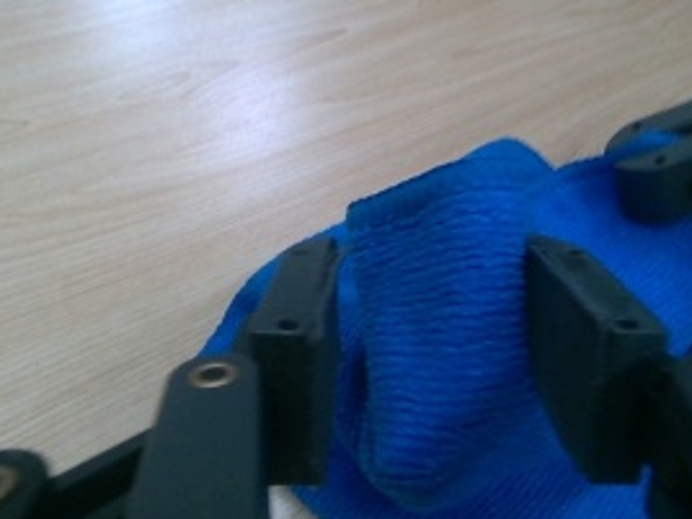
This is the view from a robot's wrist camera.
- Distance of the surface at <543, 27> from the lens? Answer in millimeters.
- 351 mm
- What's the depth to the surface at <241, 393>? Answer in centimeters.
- 6.6 cm
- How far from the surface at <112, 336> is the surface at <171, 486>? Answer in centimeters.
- 12.9 cm
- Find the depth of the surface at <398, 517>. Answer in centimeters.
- 11.6 cm
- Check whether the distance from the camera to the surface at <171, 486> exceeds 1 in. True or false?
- true
